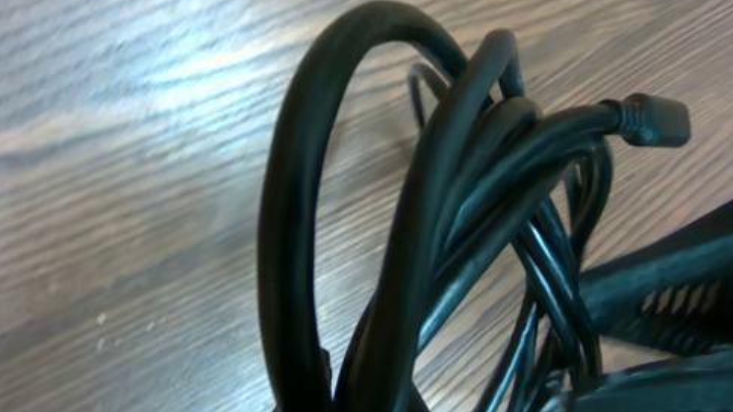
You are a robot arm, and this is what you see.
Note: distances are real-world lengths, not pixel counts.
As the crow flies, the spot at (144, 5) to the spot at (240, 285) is 12.8 cm.
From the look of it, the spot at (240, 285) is 22.6 cm from the camera.
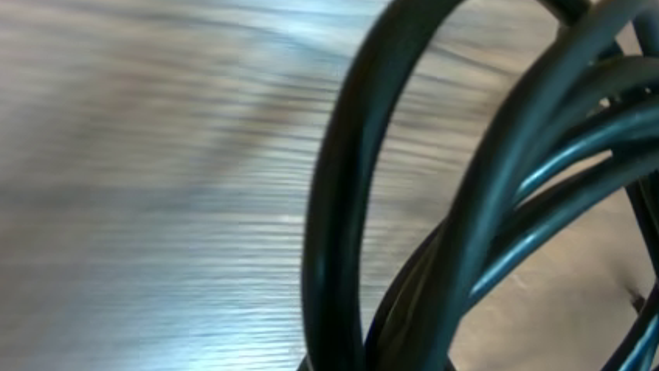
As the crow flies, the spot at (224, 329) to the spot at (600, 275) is 20.5 cm.
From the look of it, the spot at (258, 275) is 22.8 cm from the camera.
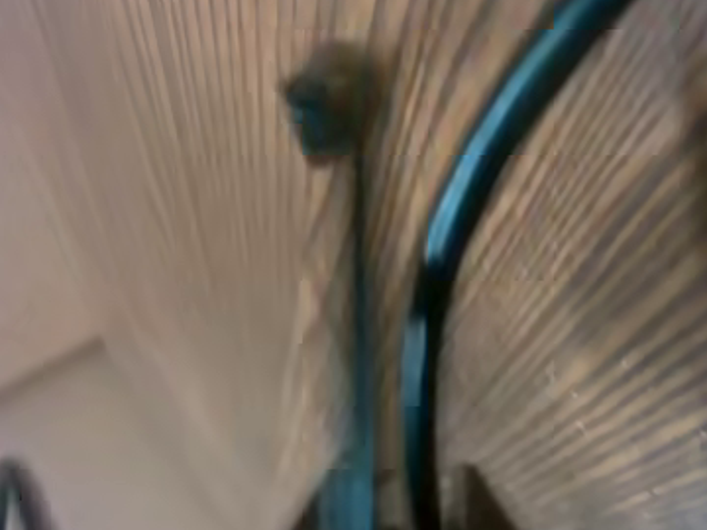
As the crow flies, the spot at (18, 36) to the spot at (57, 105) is 4.2 cm.
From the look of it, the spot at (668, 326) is 10.7 cm from the camera.
